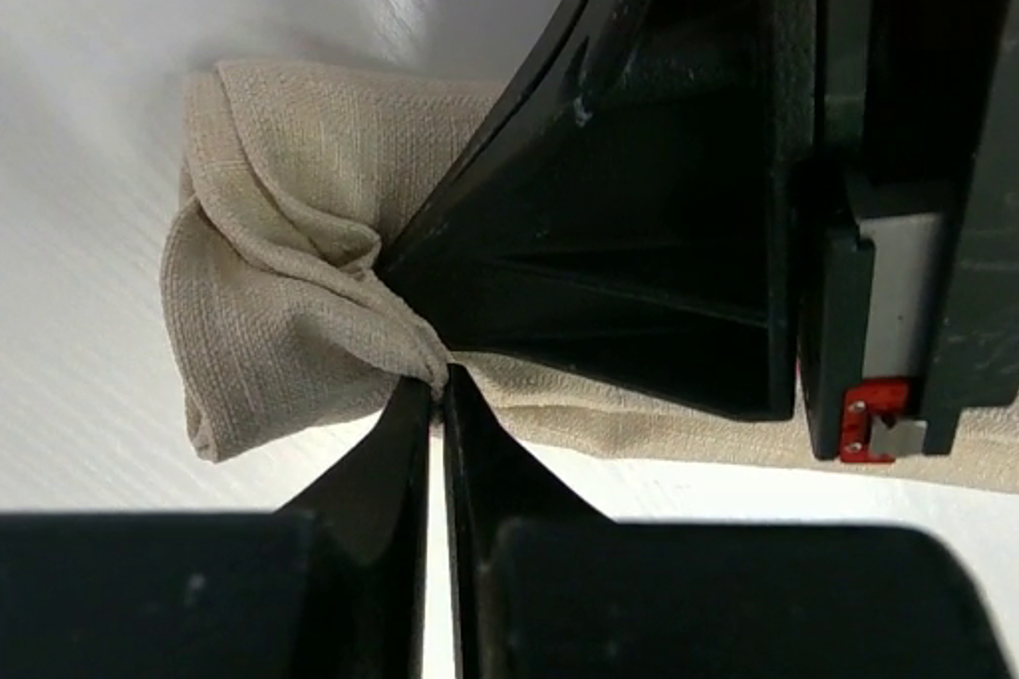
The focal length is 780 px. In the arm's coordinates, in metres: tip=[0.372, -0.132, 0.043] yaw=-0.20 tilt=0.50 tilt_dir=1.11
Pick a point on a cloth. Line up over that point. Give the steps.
Cloth: at (312, 159)
Going straight down, the gripper lands at: (416, 316)
Offset right in the image ≈ -0.021 m
Offset up in the image ≈ 0.042 m
Image right, in the arm's axes = (cos(yaw), sin(yaw)) = (cos(-0.20), sin(-0.20)) = (0.980, -0.199)
Image up, in the arm's axes = (-sin(yaw), cos(yaw)) = (0.199, 0.980)
Move = offset right * image right + offset up * image up = -0.021 * (0.980, -0.199) + 0.042 * (0.199, 0.980) = (-0.012, 0.045) m
Goal = tip + move = (0.372, -0.132) + (-0.012, 0.045) = (0.360, -0.087) m
Distance to move = sqrt((-0.012)^2 + 0.045^2) = 0.047 m
Lined up to begin with (within 0.02 m)? 0.047 >= 0.02, so no
